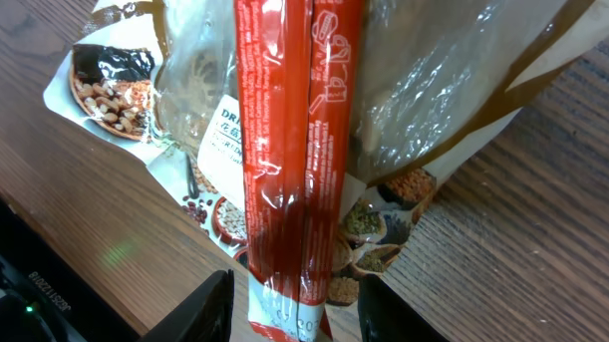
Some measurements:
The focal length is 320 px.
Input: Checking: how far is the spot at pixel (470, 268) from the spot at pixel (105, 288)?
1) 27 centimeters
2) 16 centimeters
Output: 1
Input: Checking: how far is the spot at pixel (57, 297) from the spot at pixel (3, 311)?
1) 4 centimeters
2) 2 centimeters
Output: 1
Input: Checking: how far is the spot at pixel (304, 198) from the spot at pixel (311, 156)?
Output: 1 centimeter
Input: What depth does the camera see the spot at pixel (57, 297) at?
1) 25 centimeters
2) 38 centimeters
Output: 1
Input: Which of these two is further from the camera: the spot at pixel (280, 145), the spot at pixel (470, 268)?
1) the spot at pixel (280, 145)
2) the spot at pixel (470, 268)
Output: 2
